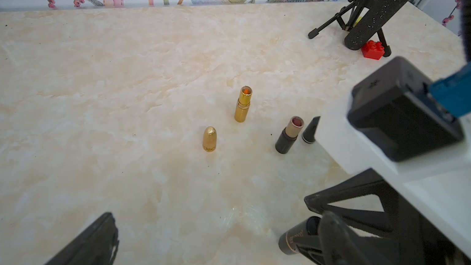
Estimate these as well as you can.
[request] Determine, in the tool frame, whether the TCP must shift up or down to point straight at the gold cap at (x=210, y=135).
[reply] down
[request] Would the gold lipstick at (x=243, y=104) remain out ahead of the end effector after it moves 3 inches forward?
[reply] yes
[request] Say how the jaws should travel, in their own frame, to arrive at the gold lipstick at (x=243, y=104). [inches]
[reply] 1.4 to the right / 1.7 down / 7.9 forward
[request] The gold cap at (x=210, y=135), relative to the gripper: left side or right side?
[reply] left
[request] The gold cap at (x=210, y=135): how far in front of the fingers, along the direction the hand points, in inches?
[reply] 6.3
